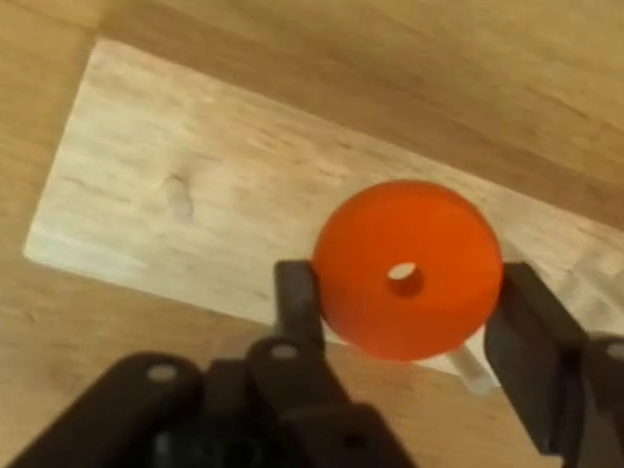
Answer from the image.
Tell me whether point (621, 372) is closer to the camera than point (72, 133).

yep

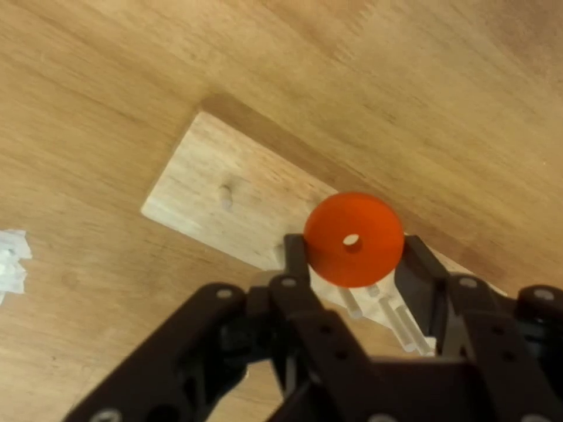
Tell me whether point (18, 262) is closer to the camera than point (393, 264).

nope

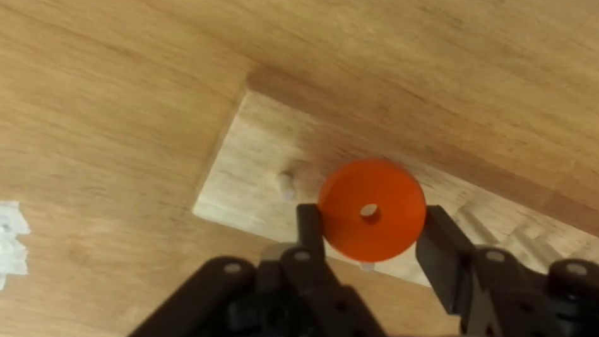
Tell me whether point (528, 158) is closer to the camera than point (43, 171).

nope

